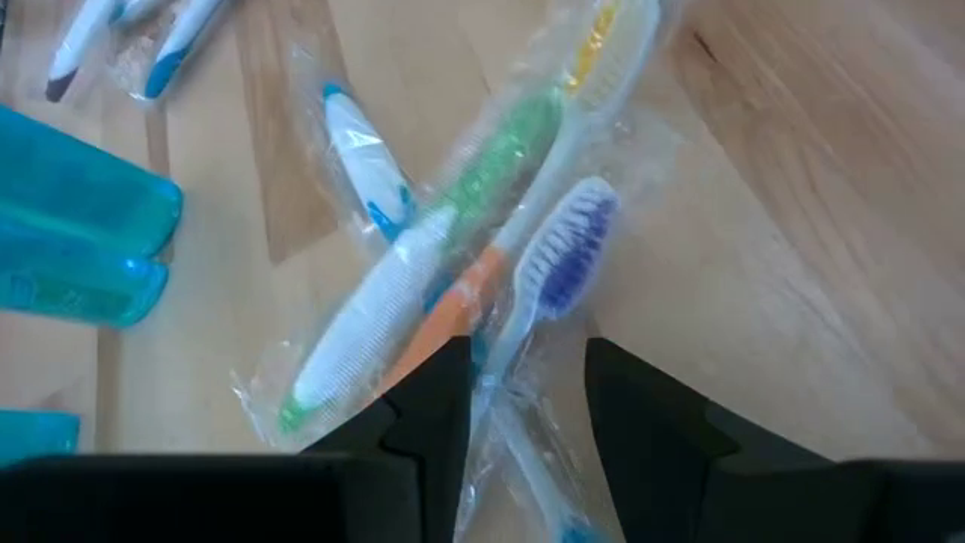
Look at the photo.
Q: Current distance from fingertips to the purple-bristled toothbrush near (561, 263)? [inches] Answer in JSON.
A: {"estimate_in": 0.9}
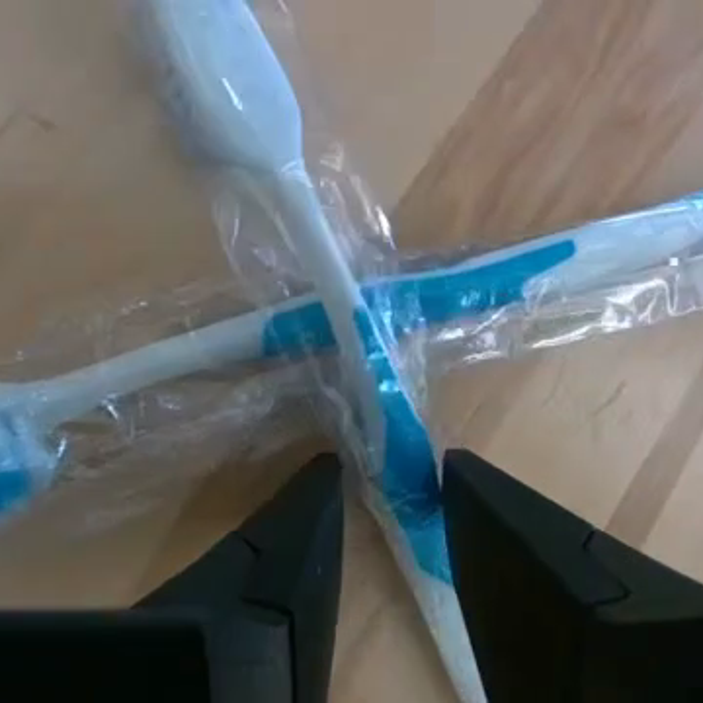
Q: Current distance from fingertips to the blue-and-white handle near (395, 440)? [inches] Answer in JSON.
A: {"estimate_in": 0.3}
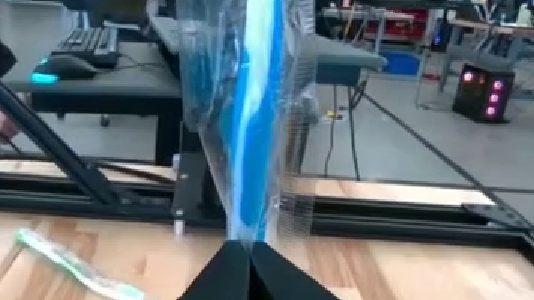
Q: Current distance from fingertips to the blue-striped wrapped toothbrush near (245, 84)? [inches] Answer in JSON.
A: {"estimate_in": 1.7}
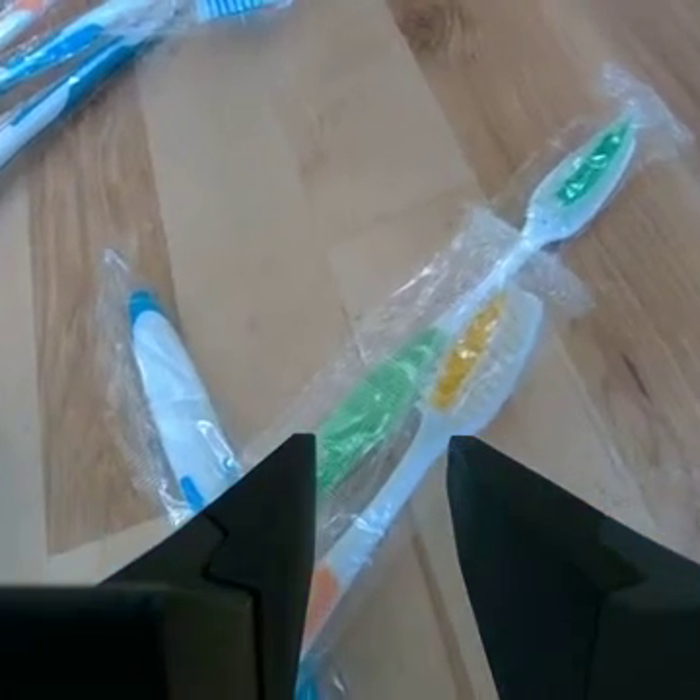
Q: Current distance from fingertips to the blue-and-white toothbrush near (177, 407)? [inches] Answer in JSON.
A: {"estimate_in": 2.5}
